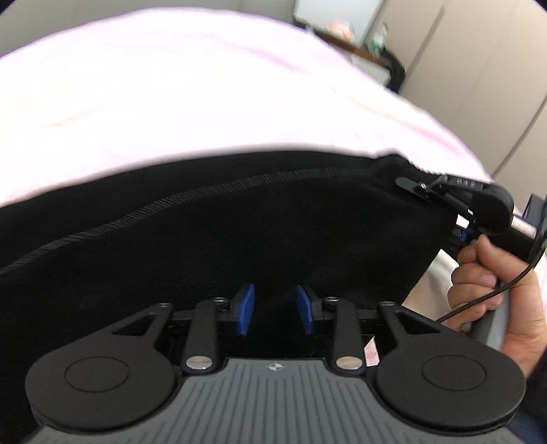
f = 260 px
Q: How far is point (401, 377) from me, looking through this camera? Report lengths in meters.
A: Looks like 0.053 m.
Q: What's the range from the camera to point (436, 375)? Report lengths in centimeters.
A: 5.1 cm from the camera.
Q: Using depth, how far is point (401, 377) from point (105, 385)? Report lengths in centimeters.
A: That's roughly 7.5 cm.
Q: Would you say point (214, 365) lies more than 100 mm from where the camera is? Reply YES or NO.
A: NO.
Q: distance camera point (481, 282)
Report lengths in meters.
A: It's 0.178 m away.
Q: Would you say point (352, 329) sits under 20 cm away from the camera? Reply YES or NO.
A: YES.
